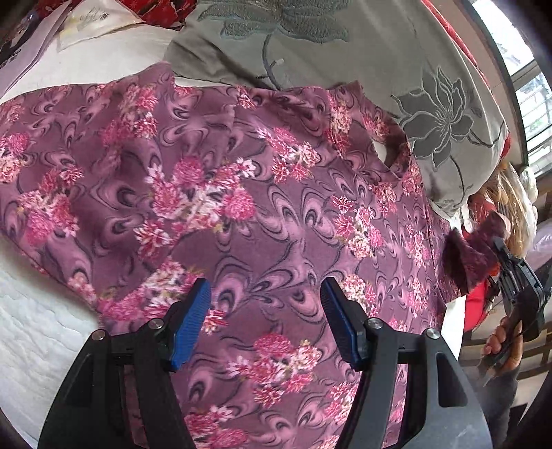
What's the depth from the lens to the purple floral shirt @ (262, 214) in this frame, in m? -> 0.141 metres
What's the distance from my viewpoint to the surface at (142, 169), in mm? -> 111 millimetres
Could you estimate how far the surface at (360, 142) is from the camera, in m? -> 0.198 metres
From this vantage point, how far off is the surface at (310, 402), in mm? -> 113 millimetres
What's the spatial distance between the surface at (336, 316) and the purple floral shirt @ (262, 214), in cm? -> 8.0 centimetres
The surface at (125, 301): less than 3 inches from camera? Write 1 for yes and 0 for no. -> 0
